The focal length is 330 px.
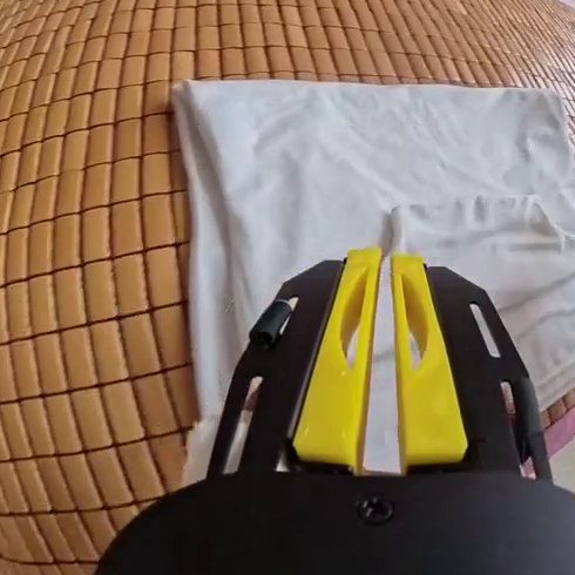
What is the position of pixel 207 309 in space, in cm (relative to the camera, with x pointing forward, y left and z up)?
(22.2, 5.3, -1.5)

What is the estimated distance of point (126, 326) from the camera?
0.714 ft

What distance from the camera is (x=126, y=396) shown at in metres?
0.21

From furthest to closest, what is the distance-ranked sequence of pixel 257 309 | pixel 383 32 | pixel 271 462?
1. pixel 383 32
2. pixel 257 309
3. pixel 271 462

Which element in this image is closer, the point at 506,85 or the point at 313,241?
the point at 313,241

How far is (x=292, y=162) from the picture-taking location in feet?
0.79

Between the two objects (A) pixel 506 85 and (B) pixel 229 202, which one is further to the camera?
(A) pixel 506 85

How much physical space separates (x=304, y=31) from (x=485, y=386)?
1.226ft

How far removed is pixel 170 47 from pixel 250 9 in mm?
100

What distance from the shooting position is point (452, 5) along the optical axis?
0.34 meters

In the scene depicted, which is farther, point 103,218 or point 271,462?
point 103,218

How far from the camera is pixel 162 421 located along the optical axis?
0.686ft

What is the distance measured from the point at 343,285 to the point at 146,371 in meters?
0.17

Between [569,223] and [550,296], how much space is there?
10.1 cm

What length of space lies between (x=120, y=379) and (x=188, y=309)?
0.07 meters

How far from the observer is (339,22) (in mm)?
300

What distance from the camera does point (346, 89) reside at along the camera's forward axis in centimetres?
26.2

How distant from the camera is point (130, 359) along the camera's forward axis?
0.702 feet

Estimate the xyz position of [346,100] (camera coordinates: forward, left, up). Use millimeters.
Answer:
(258, -44, 163)

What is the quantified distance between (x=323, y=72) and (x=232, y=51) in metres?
0.09

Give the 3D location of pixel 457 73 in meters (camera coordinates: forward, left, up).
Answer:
(0.304, -0.188, 0.258)

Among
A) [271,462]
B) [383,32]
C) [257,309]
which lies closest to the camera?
[271,462]

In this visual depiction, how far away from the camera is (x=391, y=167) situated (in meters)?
0.25
